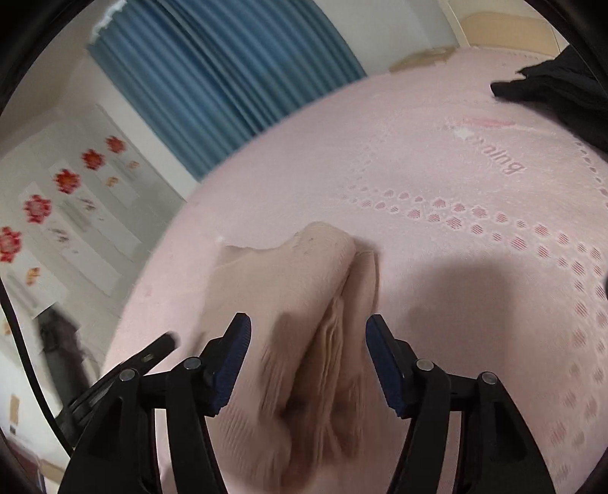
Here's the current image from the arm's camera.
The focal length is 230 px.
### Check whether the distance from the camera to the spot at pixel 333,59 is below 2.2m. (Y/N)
Y

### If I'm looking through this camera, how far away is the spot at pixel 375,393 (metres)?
0.154m

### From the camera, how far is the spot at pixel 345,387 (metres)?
0.162m

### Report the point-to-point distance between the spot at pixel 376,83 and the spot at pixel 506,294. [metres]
1.147m

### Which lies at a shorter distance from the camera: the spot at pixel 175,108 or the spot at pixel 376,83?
the spot at pixel 376,83

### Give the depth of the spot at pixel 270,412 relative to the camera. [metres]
0.149m

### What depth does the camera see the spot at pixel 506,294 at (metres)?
0.138m

